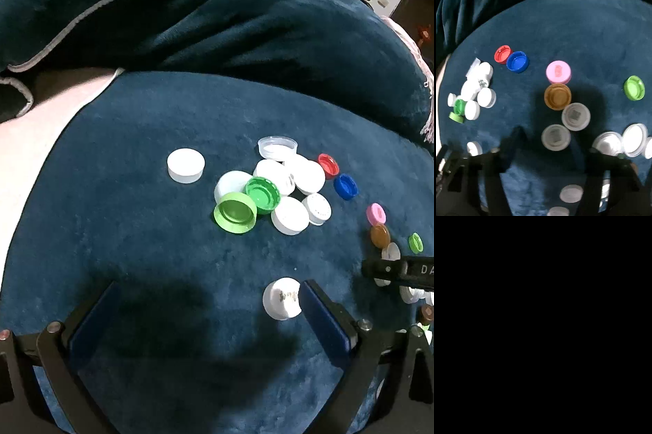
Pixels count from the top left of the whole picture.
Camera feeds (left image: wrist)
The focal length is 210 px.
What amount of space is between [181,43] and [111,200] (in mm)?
266

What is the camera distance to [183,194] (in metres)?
0.170

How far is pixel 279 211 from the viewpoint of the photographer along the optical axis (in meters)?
0.168

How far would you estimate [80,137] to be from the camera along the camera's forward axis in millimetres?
176

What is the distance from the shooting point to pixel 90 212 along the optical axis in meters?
0.143

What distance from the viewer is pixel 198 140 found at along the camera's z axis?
20.6 centimetres

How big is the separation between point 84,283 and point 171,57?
12.98 inches

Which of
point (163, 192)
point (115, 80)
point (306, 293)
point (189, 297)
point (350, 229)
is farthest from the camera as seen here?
point (115, 80)

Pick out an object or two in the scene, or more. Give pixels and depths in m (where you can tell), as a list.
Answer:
- deep blue plush cloth (150, 232): 0.148 m
- white cap (279, 298): 0.134 m
- big dark blue cushion (247, 34)
- dark brown door (427, 28)

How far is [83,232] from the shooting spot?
13.5 cm

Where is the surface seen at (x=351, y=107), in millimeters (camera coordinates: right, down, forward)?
(299, -243, 354)

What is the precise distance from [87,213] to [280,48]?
0.351 m

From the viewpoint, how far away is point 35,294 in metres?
0.103

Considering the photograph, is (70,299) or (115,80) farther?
(115,80)

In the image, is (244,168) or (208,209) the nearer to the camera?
(208,209)

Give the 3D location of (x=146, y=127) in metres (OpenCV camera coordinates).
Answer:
(-0.073, -0.094, 0.201)

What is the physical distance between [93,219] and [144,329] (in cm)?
8.8

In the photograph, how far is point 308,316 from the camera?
0.319ft
